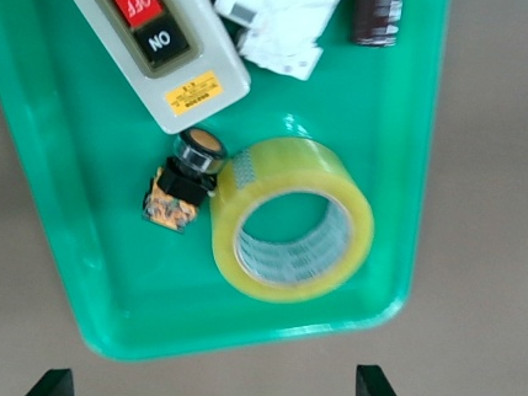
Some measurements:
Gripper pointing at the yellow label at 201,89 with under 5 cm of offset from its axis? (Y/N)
N
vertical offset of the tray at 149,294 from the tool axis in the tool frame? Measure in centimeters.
Move 3.9 cm down.
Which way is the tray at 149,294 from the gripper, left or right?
That's left.
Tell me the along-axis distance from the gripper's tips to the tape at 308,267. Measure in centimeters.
Close to 19.2 cm.
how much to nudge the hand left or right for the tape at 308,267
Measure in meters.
0.055 m to the right, approximately.
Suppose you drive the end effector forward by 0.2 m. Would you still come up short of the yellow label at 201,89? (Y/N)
N
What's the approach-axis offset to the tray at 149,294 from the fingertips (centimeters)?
22.7 cm ahead.
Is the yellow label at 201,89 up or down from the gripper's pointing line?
It's up.
